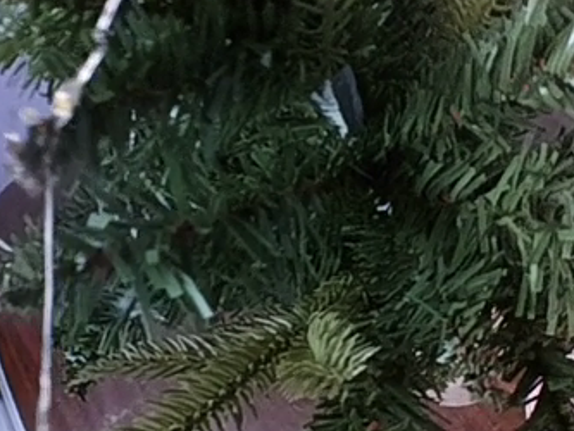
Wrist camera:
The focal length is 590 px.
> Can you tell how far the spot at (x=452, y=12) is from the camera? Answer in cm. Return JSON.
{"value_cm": 14.9}
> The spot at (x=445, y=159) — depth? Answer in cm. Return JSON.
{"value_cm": 14.7}
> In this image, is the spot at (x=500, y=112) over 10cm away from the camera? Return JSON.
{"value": true}
